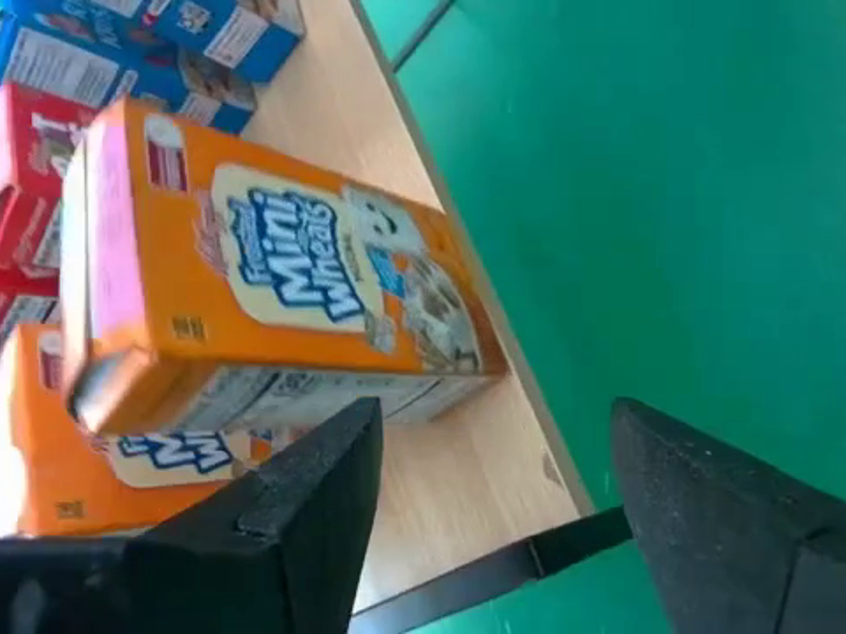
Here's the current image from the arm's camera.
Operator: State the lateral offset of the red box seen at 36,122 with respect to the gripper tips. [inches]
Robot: Left by 7.2 inches
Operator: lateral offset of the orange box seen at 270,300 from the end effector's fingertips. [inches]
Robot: Left by 2.1 inches
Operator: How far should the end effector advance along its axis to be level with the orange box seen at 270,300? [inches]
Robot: 1.5 inches
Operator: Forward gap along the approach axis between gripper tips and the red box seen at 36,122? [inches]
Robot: 6.0 inches
